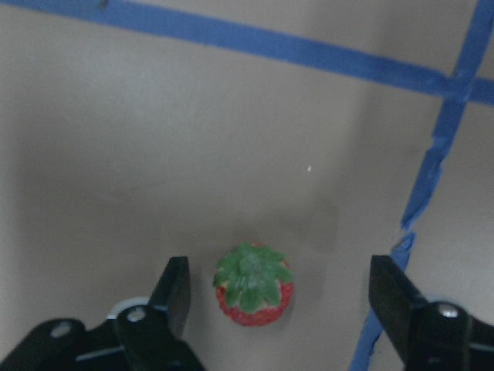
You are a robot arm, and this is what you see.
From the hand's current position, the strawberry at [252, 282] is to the left.
